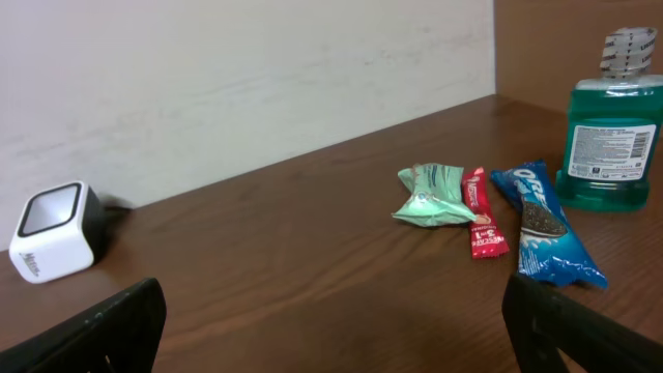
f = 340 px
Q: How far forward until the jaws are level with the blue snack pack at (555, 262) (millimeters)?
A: About 152 millimeters
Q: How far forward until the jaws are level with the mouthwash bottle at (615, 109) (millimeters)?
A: About 230 millimeters
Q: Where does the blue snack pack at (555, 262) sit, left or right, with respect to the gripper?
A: Right
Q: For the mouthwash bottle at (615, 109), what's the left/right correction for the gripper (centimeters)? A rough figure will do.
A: Right 26 centimeters
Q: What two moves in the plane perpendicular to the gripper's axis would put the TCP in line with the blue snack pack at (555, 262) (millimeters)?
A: Right 185 millimeters and down 100 millimeters
